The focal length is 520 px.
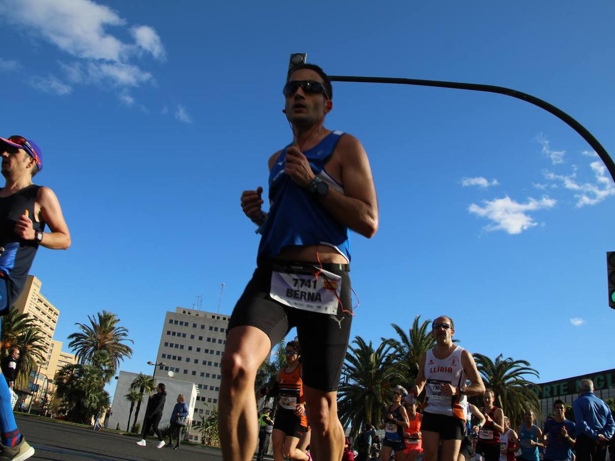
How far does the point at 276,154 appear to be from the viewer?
3.33 metres

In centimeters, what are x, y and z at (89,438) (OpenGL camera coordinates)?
(-540, -516, -1289)

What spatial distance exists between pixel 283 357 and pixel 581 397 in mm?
37639

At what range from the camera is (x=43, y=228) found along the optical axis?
4.04 meters

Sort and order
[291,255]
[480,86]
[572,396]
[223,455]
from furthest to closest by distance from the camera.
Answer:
[572,396], [480,86], [291,255], [223,455]

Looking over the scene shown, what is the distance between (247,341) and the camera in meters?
2.28

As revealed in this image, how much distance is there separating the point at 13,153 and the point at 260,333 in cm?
285

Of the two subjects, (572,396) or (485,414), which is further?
(572,396)

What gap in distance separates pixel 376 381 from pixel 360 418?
2983mm

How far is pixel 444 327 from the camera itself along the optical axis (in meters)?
6.38

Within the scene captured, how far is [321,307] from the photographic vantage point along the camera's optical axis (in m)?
2.54

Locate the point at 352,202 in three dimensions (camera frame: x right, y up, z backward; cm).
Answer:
(23, 14, -265)

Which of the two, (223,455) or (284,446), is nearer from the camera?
(223,455)

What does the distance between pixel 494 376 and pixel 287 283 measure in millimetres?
37963

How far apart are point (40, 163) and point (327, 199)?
2.80 meters

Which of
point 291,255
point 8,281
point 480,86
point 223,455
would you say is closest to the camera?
point 223,455

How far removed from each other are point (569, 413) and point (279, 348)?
30.0 m

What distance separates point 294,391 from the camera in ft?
23.9

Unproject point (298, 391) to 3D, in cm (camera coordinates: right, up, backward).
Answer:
(-13, -223, -726)

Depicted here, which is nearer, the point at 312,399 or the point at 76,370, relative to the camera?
the point at 312,399

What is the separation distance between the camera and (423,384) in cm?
647

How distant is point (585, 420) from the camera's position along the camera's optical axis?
30.3ft

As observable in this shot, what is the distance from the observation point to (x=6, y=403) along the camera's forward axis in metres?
3.69
